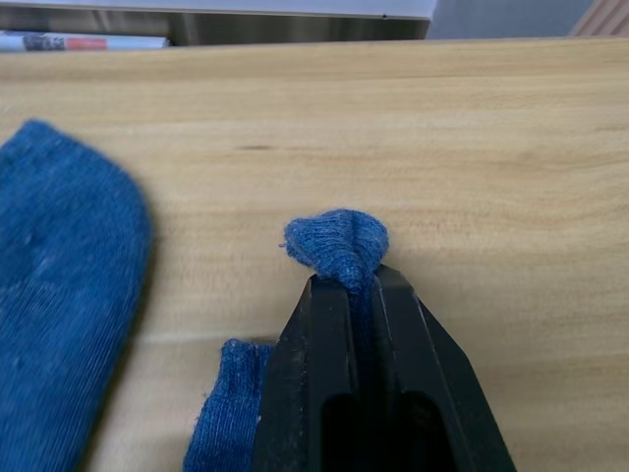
Which is closer: the surface at (x=438, y=145), the surface at (x=114, y=300)?
The surface at (x=114, y=300) is in front.
Which is closer: the surface at (x=255, y=371), the surface at (x=290, y=276)?
The surface at (x=255, y=371) is in front.
Which is closer: the surface at (x=410, y=305), the surface at (x=142, y=449)?
The surface at (x=410, y=305) is in front.
camera to the surface at (x=156, y=357) distance pls
108mm, roughly.
